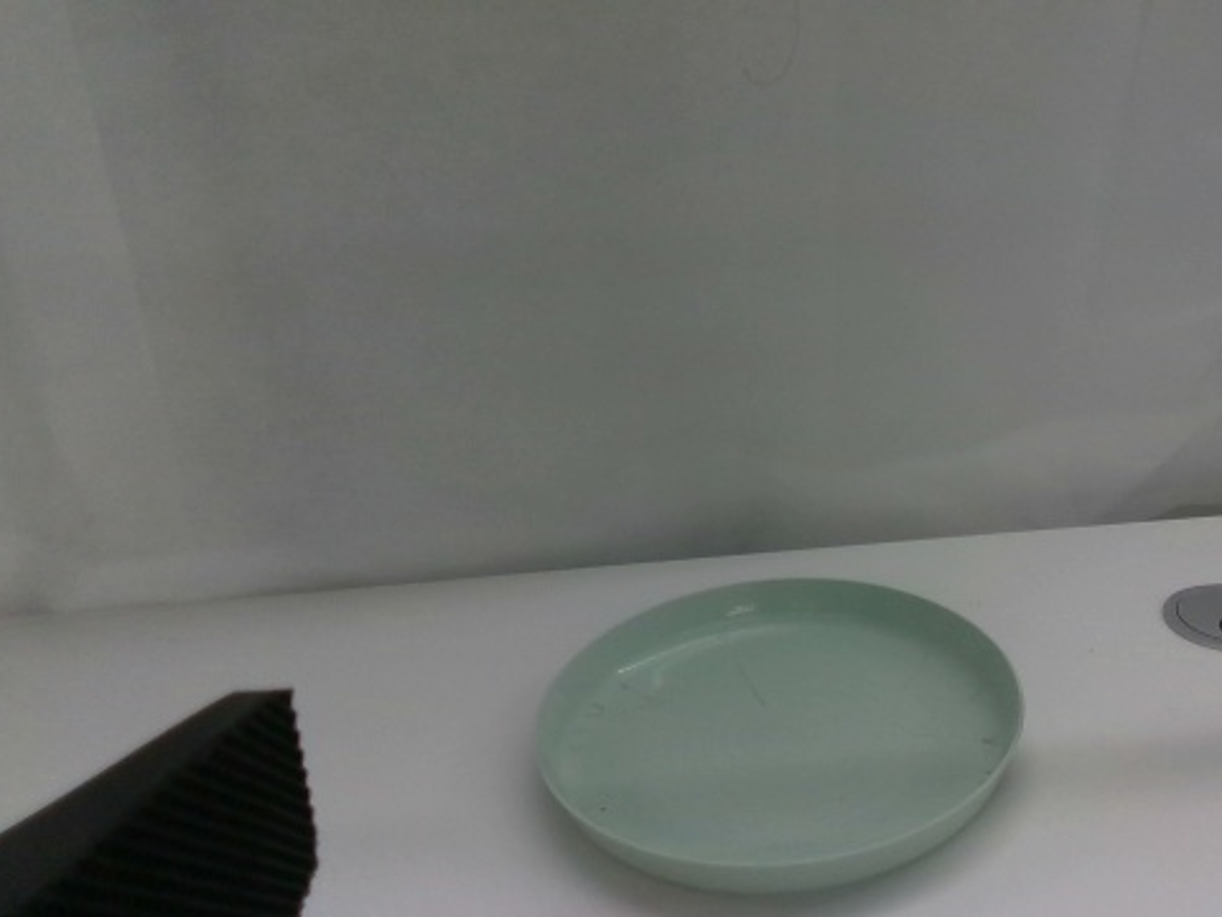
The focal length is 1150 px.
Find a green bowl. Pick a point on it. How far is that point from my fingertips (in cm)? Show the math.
Where the fingertips would meet: at (795, 775), depth ~ 11.9 cm
Green bowl: at (780, 727), depth ~ 45.0 cm
Ahead = object depth - fingertip depth = 45.0 - 11.9 = 33.1 cm
Right of the fingertips ~ 1.5 cm
Down from the fingertips ~ 7.1 cm
Straight-line distance = sqrt(ahead**2 + right**2 + down**2) = sqrt(33.1**2 + 1.5**2 + 7.1**2) = 33.9 cm
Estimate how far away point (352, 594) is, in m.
0.60
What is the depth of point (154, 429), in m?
0.57
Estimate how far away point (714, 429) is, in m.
0.60
